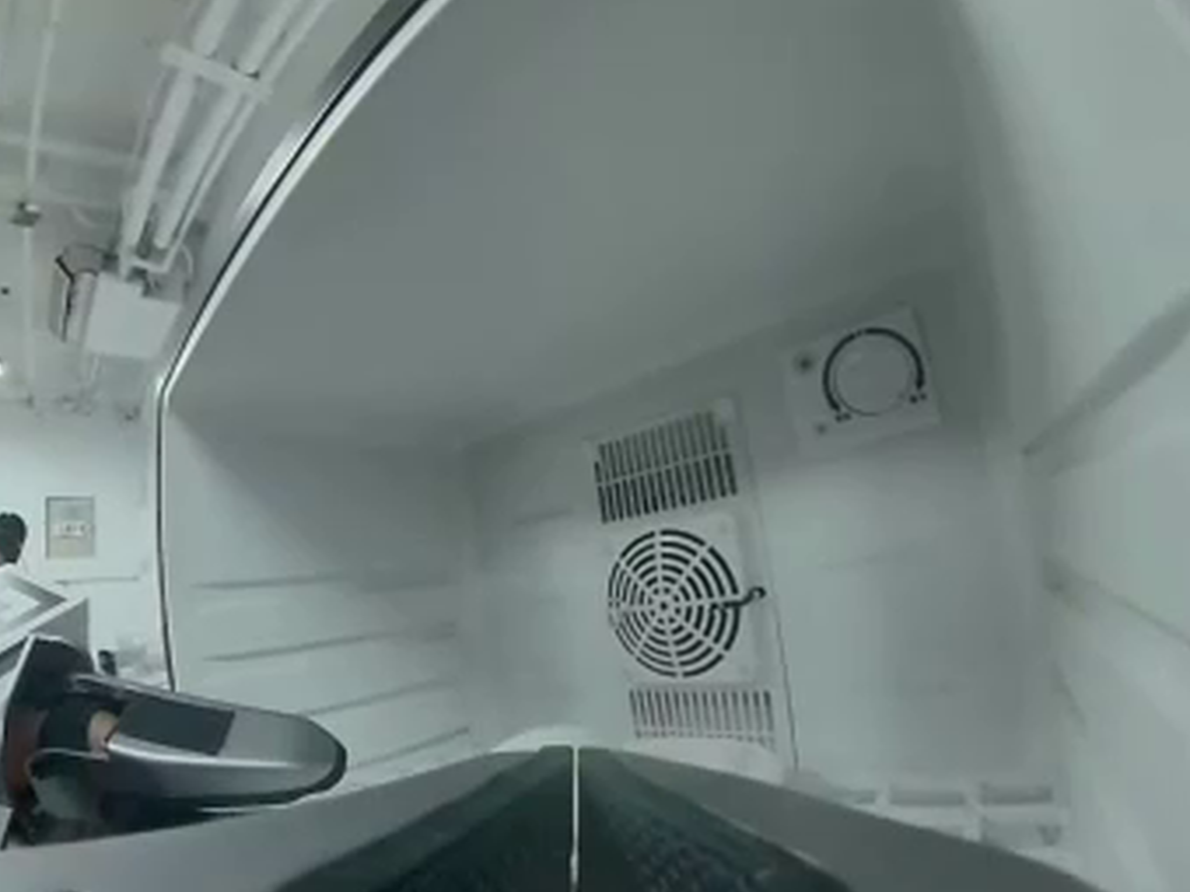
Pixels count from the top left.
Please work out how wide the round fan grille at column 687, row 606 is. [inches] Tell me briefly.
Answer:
My estimate is 3.2 inches.
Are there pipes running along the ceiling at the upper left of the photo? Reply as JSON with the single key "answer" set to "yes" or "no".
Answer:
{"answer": "yes"}
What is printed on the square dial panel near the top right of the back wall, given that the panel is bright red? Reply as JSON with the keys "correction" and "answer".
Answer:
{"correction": "The panel is not bright red; it is white or pale grey.", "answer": "A dark curved arc around a circle, with small dark marks at its ends."}
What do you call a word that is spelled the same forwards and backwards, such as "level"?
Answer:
It is called a palindrome.
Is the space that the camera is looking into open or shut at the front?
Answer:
It is open at the front, with the room visible past its edge.
